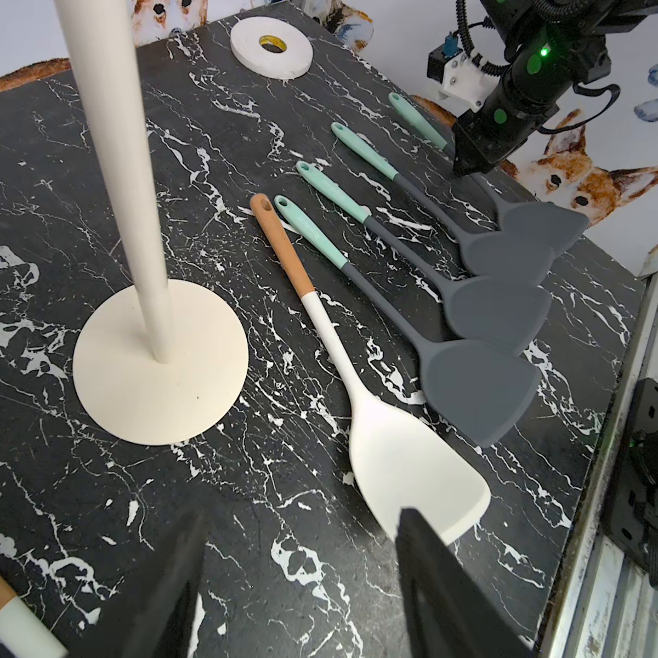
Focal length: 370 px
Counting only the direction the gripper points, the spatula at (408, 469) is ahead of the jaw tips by 152 mm.
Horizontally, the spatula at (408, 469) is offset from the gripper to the right.
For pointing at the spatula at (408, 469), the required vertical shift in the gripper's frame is down.
